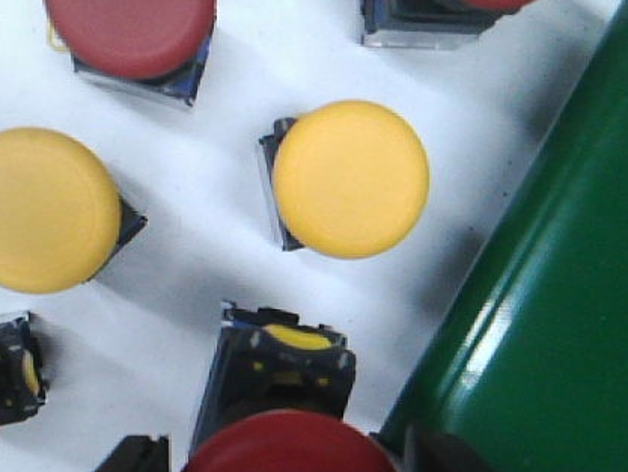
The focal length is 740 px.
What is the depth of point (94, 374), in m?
0.253
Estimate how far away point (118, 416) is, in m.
0.257
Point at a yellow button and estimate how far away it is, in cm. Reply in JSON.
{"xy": [33, 201], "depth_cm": 16.9}
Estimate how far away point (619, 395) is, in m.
0.202
